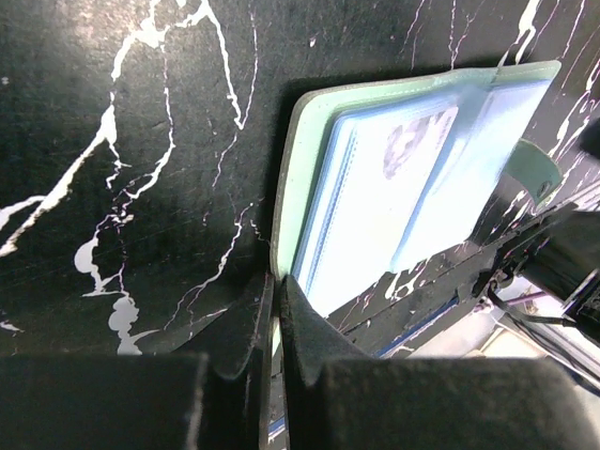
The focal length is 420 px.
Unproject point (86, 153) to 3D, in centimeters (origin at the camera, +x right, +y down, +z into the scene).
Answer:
(-4.1, -1.4, 7.9)

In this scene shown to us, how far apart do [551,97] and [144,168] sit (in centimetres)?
23.6

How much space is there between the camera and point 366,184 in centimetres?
13.6

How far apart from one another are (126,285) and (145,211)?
23 millimetres

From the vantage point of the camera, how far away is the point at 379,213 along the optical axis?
0.15 meters

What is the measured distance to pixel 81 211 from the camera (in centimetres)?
8.6

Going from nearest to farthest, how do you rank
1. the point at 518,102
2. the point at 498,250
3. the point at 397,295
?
the point at 518,102 < the point at 397,295 < the point at 498,250

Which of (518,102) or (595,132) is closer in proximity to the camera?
(595,132)

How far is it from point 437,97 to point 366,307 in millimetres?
139

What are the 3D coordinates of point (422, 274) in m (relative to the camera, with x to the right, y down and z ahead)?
(0.081, 0.032, 0.280)

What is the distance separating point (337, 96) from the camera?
0.11 meters

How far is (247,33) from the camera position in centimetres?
8.7

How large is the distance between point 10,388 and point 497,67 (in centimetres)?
18.1

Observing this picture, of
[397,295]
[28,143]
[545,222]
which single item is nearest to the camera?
[28,143]

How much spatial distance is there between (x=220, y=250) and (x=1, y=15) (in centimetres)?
7.9

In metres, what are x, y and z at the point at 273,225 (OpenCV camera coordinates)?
(-0.008, 0.000, 0.130)

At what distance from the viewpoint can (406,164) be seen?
0.15 metres

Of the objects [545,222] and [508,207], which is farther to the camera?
[545,222]

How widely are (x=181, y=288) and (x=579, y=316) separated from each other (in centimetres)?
44.4

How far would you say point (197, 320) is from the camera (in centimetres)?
13.8

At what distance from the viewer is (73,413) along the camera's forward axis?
30 mm

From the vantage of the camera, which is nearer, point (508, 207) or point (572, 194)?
point (508, 207)

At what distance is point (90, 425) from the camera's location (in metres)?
0.03
